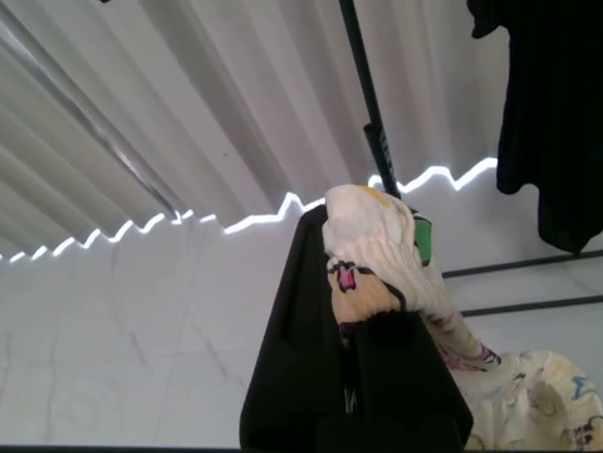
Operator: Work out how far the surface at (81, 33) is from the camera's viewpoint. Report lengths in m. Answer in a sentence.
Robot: The camera is 1.13 m from the surface at (81, 33).
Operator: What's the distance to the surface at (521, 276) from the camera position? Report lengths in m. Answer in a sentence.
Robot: It's about 1.22 m away.
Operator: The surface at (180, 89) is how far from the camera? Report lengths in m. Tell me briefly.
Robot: Looks like 1.24 m.
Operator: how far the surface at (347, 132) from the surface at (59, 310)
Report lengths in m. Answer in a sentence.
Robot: The distance is about 1.42 m.
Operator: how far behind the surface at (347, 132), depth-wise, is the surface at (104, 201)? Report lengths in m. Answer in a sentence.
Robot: It's 0.36 m deeper.
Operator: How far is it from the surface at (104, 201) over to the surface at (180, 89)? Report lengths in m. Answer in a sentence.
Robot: I'd say 0.78 m.
